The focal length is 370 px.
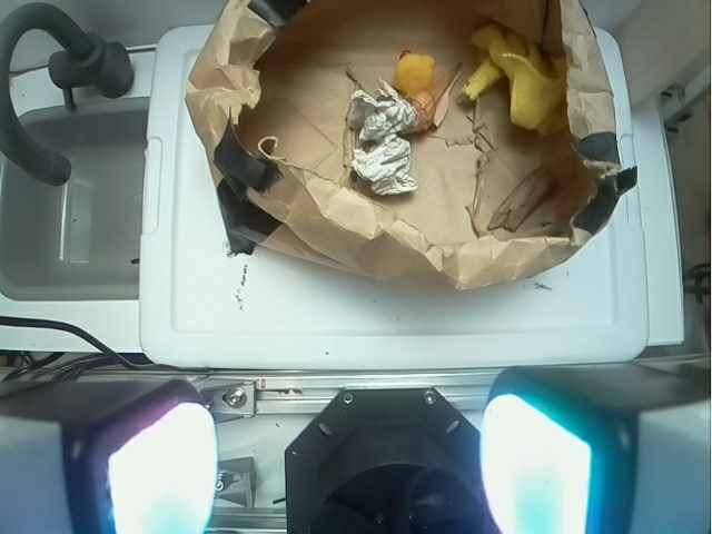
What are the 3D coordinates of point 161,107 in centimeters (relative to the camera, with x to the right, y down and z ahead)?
(-14.5, -13.6, 29.3)

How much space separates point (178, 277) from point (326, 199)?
158 millimetres

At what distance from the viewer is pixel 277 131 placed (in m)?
0.304

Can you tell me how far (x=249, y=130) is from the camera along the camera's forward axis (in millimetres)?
304

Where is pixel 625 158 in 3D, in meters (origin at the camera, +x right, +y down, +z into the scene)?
(0.242, -0.096, 0.291)

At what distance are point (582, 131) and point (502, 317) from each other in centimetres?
14.4

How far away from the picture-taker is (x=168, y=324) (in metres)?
0.281

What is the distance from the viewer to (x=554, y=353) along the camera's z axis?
283 mm

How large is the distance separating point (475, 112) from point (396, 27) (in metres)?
0.099

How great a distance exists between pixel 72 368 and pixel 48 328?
0.040m

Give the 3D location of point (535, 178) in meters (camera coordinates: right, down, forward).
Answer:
(0.159, -0.075, 0.289)

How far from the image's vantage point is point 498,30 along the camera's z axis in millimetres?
269

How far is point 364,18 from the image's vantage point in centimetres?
29.5

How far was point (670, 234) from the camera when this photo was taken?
29.5 centimetres

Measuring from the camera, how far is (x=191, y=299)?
0.933 ft

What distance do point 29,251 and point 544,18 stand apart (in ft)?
1.432

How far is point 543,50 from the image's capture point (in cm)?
25.4

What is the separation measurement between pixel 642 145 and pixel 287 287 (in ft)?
1.090
